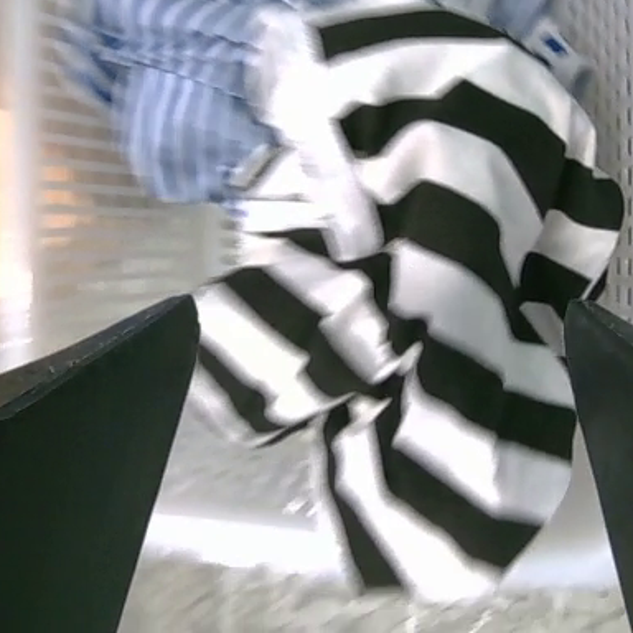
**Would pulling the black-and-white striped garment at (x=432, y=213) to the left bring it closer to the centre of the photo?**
yes

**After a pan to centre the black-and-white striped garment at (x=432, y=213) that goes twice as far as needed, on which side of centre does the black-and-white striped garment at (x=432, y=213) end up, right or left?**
left

